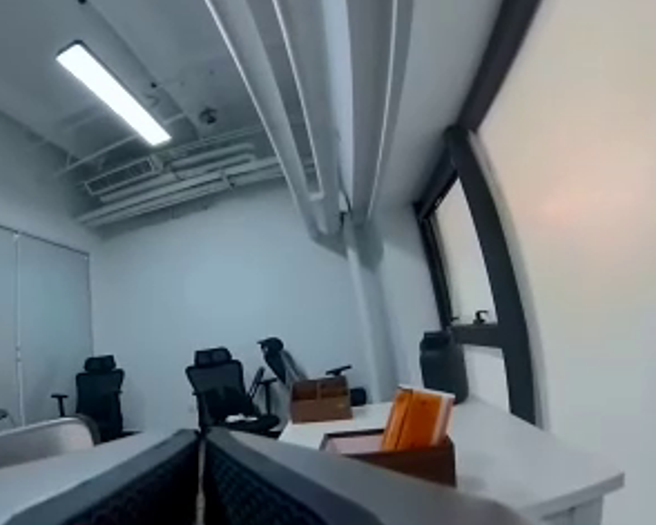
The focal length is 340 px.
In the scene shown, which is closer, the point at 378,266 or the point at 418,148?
the point at 418,148

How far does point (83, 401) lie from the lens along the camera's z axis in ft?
8.295

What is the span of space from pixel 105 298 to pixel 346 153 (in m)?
3.309

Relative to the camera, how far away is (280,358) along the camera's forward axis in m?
2.949

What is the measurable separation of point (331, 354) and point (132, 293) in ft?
7.917

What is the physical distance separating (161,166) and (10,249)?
5.956ft

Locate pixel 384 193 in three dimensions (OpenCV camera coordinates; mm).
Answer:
(360, -425, 2163)

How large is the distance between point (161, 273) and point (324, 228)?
1.949 m

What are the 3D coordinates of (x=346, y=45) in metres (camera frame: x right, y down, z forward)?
(0.120, -0.848, 1.254)

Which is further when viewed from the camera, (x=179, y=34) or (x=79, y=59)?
(x=179, y=34)

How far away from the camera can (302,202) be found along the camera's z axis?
2597 millimetres

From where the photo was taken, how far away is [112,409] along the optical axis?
2544 millimetres

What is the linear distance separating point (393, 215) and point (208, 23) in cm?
195.7

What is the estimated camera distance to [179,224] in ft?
12.240

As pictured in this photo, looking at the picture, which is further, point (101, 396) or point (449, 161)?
point (101, 396)

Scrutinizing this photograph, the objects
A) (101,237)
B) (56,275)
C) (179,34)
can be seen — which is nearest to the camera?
(179,34)

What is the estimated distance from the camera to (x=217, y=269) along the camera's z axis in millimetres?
3604

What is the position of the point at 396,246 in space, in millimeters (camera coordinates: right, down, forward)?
(473, -107, 2438)

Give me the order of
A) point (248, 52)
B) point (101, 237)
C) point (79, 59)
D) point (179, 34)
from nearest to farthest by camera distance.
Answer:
point (248, 52) < point (79, 59) < point (179, 34) < point (101, 237)

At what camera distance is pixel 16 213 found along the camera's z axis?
2395 millimetres

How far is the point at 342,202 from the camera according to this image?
3.216 meters

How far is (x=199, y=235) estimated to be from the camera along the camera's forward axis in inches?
145.46

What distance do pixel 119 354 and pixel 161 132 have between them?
2.637 m
